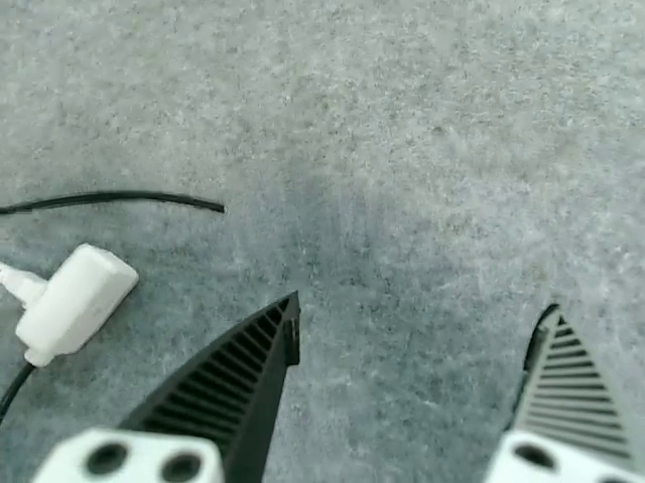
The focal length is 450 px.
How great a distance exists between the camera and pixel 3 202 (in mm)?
253

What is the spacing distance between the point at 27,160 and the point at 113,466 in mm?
249

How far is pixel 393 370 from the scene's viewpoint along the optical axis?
0.663ft

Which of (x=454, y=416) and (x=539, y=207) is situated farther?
(x=539, y=207)

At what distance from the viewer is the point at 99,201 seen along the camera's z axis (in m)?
0.248

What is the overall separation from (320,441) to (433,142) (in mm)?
160

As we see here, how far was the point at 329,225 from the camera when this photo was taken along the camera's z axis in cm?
23.1

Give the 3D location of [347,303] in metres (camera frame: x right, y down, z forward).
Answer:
(0.012, 0.029, 0.215)

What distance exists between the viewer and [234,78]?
0.898 ft

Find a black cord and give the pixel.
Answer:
(112, 195)

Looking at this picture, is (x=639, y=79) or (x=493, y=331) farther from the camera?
(x=639, y=79)

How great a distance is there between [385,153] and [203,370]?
17.7cm

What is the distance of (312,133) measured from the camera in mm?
254

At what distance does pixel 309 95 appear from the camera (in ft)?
0.867

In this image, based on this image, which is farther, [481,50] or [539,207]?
[481,50]

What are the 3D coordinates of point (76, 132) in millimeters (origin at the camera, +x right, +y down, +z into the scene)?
(-144, -64, 268)

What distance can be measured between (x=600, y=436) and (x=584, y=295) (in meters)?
0.150

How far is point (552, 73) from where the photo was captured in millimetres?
257
